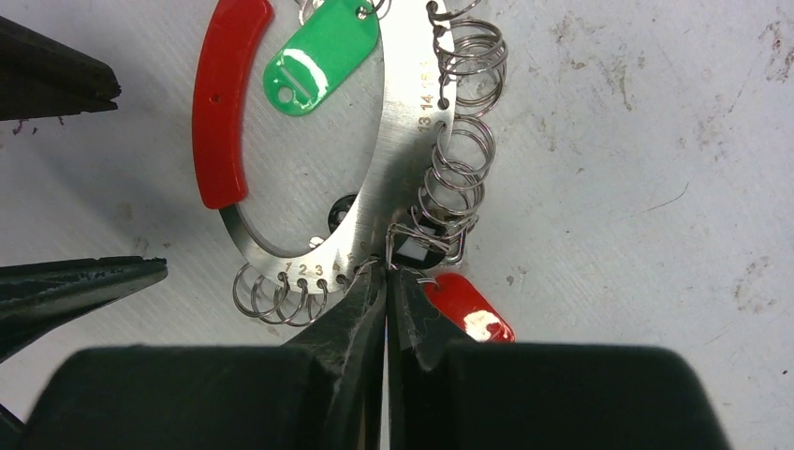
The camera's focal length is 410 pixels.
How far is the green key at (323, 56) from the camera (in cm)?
13.5
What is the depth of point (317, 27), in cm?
13.9
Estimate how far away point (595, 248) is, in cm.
16.5
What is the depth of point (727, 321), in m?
0.17
